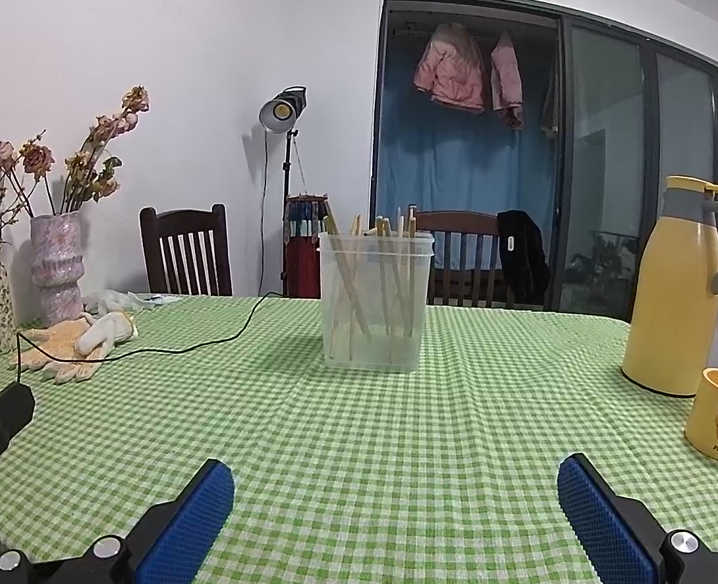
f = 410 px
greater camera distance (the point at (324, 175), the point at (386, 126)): The point at (386, 126).
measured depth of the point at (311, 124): 6.8 feet.
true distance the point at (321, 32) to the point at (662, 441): 8.0 feet.
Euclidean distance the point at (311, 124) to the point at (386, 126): 4.5 feet.
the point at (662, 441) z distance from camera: 1.1 feet.
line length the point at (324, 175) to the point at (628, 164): 6.0 feet.
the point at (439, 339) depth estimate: 2.2 feet.
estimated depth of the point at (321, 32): 6.6 feet.
